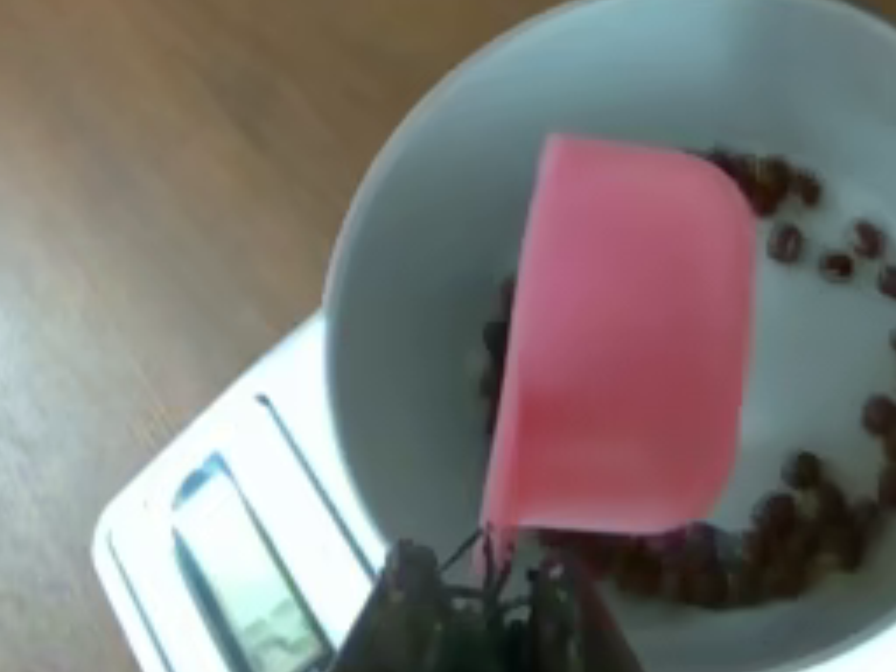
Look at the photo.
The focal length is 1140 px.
Prompt: Quick check: width of the pink scoop? A rough figure will do.
Response: 2cm.

Prompt: If I'm looking through this camera, how far away is the bowl? A rough figure will do.
Response: 22cm.

Prompt: How far are the bowl at 684,61 and the pink scoop at 631,316 from each other? A rough figure will do.
Response: 12cm.

Prompt: Can you estimate how long the pink scoop is? A rough figure will do.
Response: 4cm.

